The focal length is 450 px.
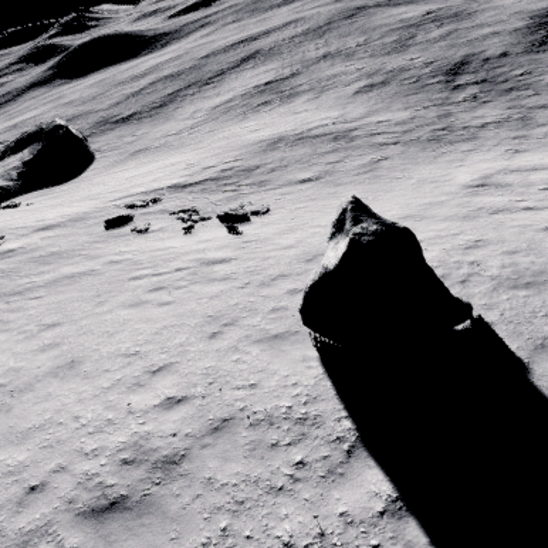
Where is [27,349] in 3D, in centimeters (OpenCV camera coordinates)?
(-565, 168, 1060)

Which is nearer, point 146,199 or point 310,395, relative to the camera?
point 310,395

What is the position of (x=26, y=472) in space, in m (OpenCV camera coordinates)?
(-3.85, 3.02, 7.40)

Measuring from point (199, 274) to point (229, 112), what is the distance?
4029 centimetres

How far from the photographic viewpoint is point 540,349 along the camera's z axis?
8.22 m

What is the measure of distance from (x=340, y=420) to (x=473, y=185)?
14.6m

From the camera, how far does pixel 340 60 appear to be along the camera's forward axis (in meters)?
53.0

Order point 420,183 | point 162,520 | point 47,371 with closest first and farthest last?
point 162,520, point 47,371, point 420,183

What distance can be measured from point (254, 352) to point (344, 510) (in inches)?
142

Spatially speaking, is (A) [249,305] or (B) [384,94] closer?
(A) [249,305]

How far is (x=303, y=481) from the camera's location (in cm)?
659

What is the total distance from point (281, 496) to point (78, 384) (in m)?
4.84

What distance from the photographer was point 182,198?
23371 millimetres

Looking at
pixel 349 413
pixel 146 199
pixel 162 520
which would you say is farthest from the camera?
pixel 146 199

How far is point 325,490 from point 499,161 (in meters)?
19.5

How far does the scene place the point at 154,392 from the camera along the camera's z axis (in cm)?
859

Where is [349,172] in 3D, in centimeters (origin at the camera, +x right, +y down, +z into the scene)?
(381, -521, 2257)

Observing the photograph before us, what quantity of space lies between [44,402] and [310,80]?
48211mm

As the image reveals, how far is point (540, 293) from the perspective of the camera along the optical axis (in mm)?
10008

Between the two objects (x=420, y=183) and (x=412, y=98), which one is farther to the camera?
(x=412, y=98)

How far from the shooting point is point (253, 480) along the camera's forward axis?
22.0ft

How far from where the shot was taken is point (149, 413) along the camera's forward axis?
8111 millimetres

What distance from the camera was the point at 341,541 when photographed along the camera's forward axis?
585 cm
